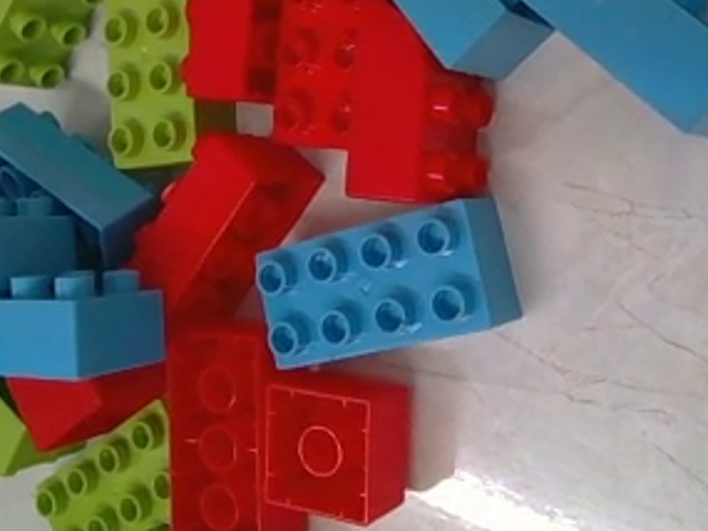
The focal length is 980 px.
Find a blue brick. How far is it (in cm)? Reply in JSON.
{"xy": [423, 274], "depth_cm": 23.6}
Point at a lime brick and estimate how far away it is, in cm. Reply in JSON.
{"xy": [13, 11], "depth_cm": 29.2}
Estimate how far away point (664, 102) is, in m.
0.197
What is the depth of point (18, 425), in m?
0.286
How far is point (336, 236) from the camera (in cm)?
24.6
